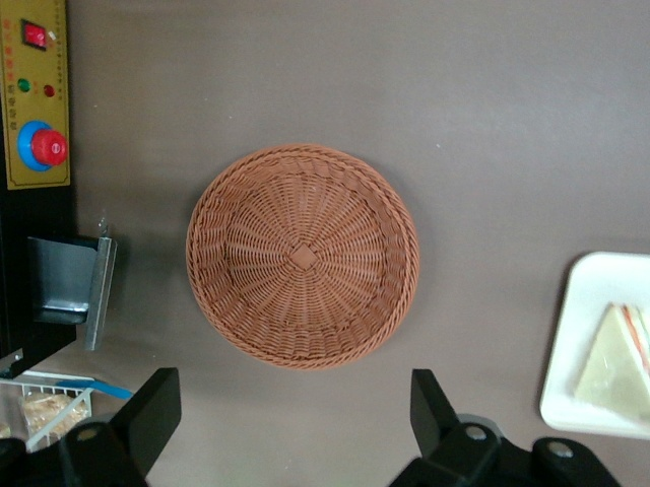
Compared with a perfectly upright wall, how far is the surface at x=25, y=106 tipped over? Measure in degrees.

2°

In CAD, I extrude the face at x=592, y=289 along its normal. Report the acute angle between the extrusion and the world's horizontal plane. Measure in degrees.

89°

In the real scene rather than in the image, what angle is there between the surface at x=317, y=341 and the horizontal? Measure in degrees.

47°

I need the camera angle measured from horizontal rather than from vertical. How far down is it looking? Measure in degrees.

75°

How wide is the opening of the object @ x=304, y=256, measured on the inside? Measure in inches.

10.7in

